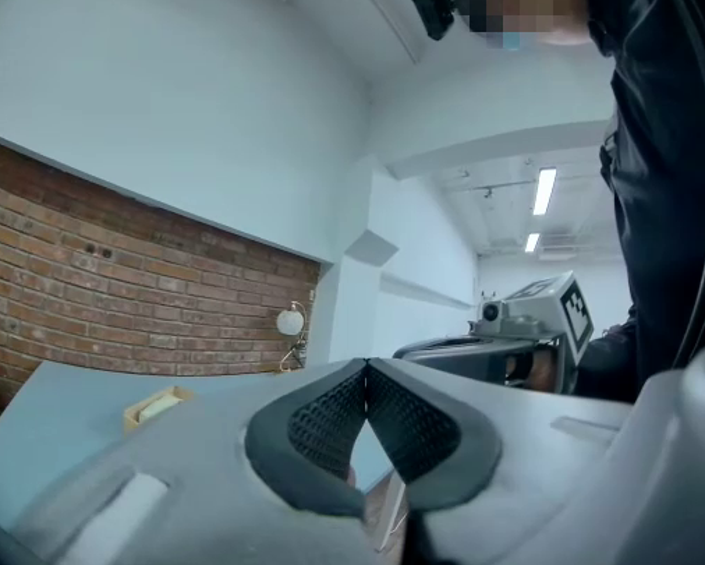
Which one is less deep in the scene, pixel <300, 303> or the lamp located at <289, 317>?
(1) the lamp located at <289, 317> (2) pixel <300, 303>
(1) the lamp located at <289, 317>

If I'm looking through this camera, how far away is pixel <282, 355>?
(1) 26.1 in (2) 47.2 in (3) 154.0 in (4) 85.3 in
(2) 47.2 in

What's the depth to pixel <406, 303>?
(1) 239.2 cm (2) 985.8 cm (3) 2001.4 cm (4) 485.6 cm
(1) 239.2 cm

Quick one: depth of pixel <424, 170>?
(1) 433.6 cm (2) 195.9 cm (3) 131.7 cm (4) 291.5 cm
(3) 131.7 cm

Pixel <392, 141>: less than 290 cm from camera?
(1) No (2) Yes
(2) Yes

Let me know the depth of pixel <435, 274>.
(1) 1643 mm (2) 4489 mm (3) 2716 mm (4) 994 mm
(3) 2716 mm

